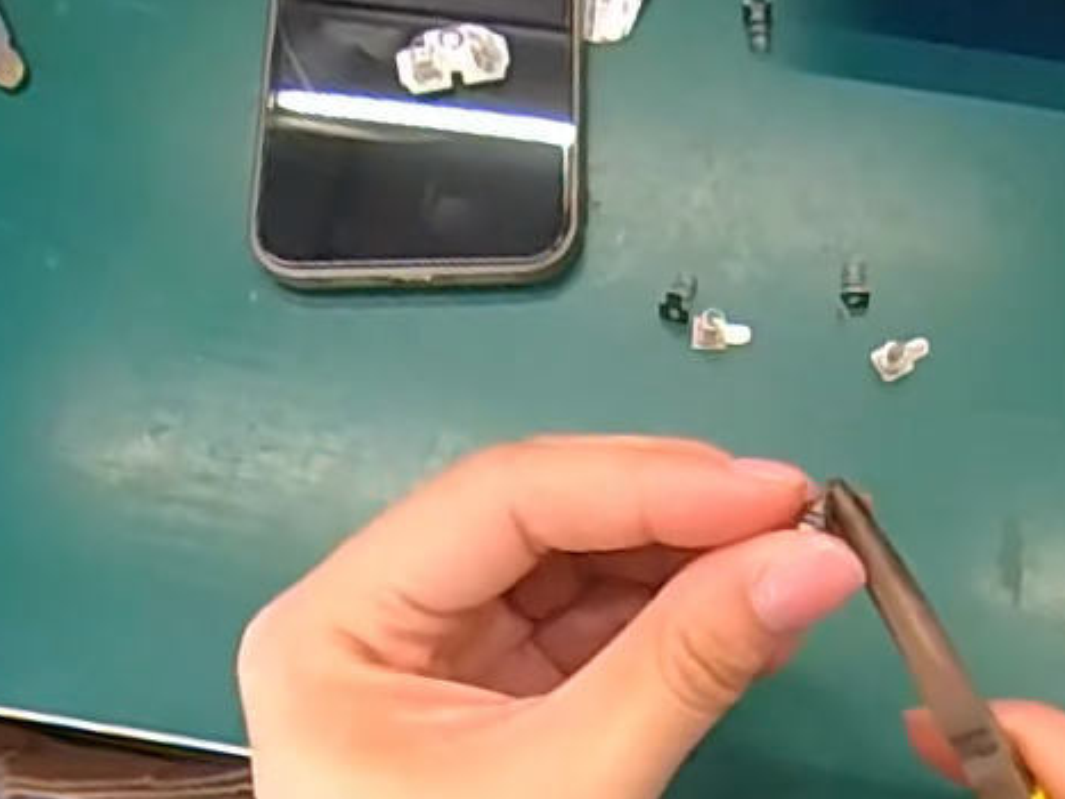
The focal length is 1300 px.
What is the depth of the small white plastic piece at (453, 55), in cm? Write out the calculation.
Endpoints: (396, 68), (509, 47)
Actual span ≈ 2.8 cm
Span in pixels = √((509 − 396)² + (68 − 47)²) = 115 px
Distance = focal length × actual span ÷ span in pixels = 1300 × 2.8 ÷ 115 = 31.7 cm
